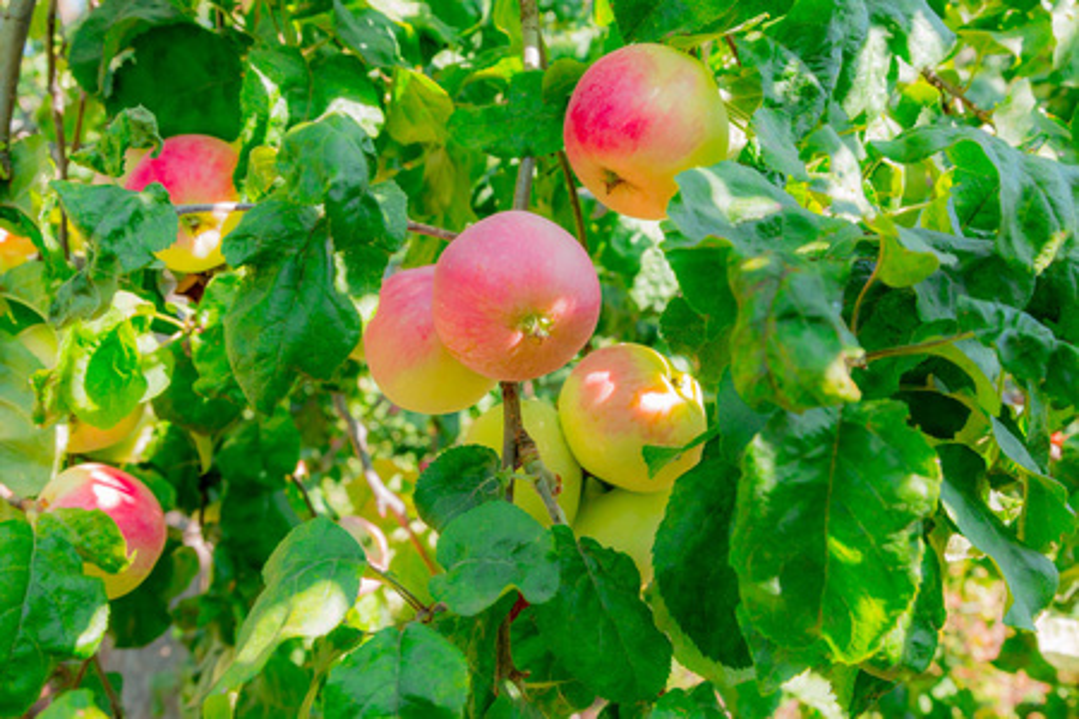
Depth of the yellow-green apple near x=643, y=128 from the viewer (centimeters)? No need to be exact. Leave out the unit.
56
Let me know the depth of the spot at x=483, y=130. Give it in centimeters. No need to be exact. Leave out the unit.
62
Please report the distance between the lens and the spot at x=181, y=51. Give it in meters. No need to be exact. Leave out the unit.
0.71
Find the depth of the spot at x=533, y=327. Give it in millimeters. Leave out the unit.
555
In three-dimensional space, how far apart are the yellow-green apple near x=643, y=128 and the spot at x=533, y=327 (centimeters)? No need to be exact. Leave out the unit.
9
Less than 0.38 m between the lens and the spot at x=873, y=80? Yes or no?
No.
